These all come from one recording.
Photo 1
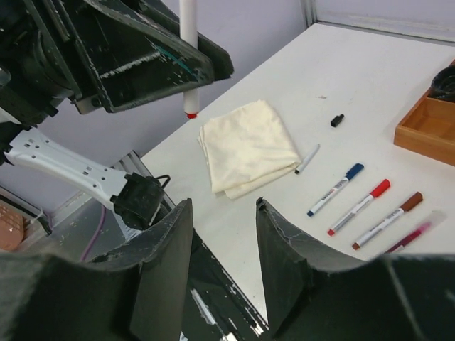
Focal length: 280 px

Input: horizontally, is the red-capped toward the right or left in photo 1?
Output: Right.
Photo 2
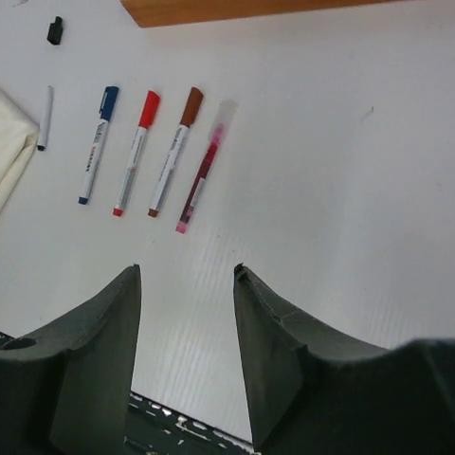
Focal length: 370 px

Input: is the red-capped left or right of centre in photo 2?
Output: Left.
